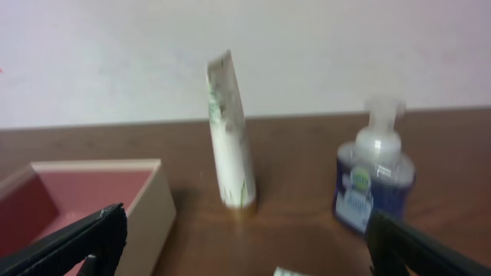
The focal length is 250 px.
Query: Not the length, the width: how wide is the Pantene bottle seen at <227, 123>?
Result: Maybe 3.9 centimetres.
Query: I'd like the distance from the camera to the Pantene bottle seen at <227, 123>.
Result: I'd estimate 26.1 centimetres.
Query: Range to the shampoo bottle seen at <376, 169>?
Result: Approximately 24.5 centimetres.
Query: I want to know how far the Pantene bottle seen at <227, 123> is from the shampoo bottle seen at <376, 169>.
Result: Around 15.6 centimetres, point to point.
